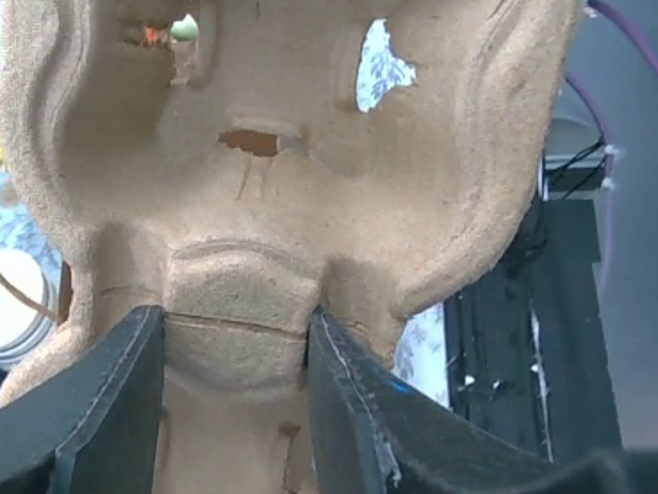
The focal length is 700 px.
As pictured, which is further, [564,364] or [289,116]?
[564,364]

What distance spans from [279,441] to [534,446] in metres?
0.490

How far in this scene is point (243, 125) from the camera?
0.168 metres

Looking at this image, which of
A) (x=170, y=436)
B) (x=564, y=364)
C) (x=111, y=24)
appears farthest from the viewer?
(x=564, y=364)

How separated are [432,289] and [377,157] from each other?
0.119 ft

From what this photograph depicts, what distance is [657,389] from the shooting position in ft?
2.000

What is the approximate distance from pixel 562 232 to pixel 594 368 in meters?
0.129

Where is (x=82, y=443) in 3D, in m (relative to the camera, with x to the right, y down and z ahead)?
(-0.027, 0.022, 0.075)

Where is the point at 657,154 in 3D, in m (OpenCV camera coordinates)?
(0.309, -0.088, 0.703)

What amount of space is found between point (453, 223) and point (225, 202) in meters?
0.049

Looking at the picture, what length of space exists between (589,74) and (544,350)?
0.304 metres

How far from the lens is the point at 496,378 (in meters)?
0.626

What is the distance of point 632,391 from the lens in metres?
0.610

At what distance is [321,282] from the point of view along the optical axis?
14.2cm

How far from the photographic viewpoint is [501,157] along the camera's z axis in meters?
0.134

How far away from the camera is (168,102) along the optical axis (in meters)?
0.160

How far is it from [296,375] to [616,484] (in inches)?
4.44

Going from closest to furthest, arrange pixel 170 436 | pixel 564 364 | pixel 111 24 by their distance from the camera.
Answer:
pixel 111 24 < pixel 170 436 < pixel 564 364

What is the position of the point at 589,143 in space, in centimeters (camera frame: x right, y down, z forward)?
(24.9, -10.0, 70.7)

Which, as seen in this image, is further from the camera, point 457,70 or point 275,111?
point 275,111

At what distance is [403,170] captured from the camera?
15.3 centimetres

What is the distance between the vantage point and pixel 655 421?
599 millimetres

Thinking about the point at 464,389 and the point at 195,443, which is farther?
the point at 464,389
